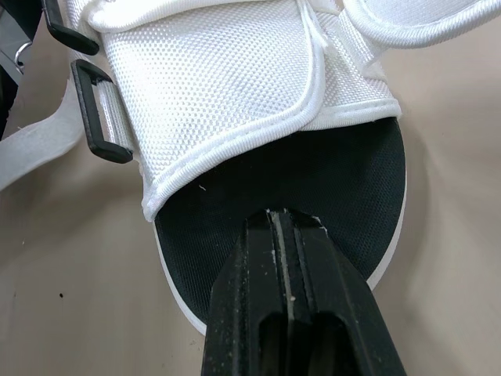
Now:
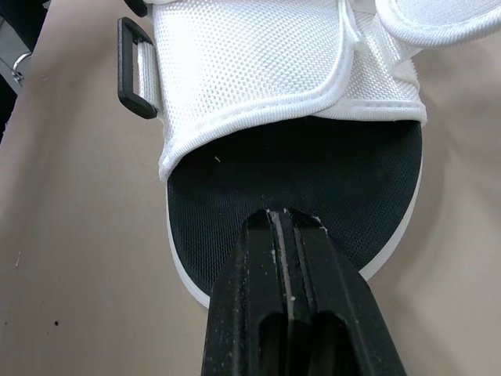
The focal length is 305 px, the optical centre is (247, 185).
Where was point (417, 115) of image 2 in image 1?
moved
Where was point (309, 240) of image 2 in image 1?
on the gripper
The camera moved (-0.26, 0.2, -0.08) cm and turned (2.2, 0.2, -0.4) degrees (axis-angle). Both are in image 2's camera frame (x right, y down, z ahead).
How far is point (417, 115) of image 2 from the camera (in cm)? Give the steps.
In image 1: it moved, so can't triangulate
Depth ≈ 11.7 cm
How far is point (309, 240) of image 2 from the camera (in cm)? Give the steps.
In image 1: it moves with the camera, so can't triangulate
Depth ≈ 6.9 cm
